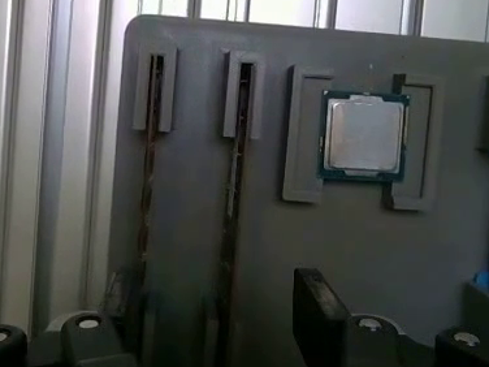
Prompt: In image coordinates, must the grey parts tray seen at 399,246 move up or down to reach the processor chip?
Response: up

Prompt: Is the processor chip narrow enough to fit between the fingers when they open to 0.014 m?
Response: No.

